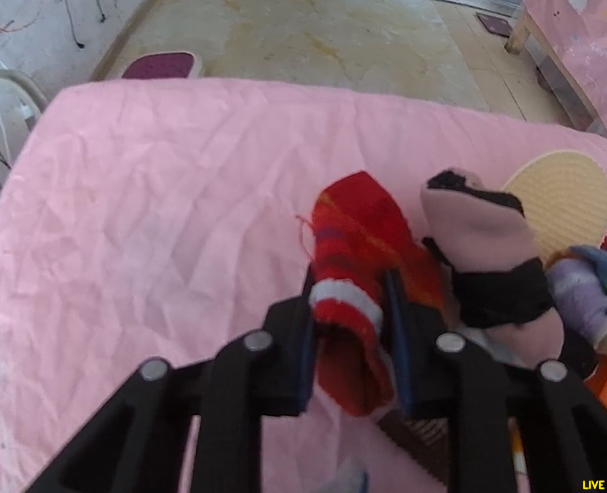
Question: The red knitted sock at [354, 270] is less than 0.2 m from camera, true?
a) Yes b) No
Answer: a

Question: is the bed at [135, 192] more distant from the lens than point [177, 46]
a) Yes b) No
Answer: b

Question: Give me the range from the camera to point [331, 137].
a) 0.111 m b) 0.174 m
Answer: b

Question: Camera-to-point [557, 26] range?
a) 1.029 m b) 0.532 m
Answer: a

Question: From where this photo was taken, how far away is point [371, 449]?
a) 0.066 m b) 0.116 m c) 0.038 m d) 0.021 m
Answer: b

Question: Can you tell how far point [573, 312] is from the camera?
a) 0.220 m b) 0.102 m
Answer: b

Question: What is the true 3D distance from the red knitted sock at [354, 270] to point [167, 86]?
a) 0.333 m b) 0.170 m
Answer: b

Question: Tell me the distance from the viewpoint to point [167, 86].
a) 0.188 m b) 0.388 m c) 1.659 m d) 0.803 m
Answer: a

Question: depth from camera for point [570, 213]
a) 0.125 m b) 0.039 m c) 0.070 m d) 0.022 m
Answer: a

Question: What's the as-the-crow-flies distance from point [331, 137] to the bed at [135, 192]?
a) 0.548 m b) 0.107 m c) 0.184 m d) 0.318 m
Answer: b

